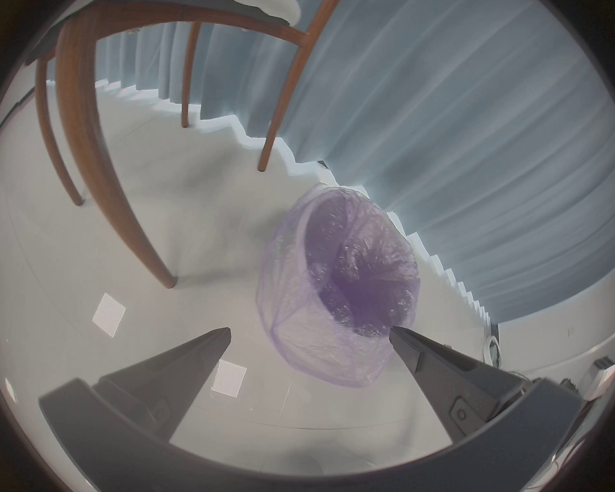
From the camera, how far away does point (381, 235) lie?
0.324 metres

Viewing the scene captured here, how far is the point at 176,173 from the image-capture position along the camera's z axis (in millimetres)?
405

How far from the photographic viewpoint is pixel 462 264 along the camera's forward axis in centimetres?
83.2

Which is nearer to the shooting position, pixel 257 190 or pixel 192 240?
pixel 192 240

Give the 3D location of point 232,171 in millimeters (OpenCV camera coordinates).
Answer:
(-238, -235, 484)

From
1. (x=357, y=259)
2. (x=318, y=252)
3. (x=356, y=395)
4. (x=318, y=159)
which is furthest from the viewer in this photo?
(x=318, y=159)

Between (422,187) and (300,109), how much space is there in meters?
0.534

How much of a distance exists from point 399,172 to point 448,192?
229mm

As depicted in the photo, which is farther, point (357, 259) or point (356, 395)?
point (356, 395)

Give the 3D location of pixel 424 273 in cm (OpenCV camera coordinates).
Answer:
(61.4, 14.4, 77.9)

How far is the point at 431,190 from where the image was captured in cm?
60.3

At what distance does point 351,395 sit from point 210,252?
1.785ft

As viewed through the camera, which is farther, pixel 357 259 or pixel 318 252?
pixel 357 259

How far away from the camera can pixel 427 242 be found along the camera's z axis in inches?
31.76

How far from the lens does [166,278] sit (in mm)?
256

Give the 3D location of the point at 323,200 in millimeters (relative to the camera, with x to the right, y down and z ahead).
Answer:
(27, -75, 274)

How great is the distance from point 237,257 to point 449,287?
120.5 centimetres

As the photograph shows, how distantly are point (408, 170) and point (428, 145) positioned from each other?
0.122 meters

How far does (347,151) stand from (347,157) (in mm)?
24

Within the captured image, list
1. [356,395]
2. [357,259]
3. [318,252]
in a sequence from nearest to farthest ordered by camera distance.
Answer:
[318,252] → [357,259] → [356,395]

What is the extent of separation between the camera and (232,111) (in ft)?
1.686

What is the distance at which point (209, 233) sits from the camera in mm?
387

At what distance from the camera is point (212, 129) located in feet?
1.734
